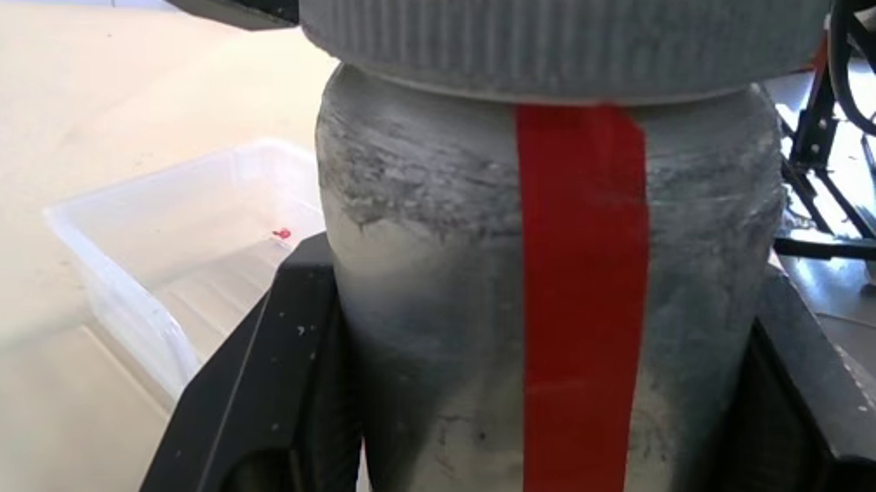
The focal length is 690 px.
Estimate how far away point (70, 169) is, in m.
0.38
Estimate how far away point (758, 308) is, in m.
0.07
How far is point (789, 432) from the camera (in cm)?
6.0
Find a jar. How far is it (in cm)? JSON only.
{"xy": [544, 305], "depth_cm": 5.8}
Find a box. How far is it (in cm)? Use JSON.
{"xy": [190, 259], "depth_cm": 29.9}
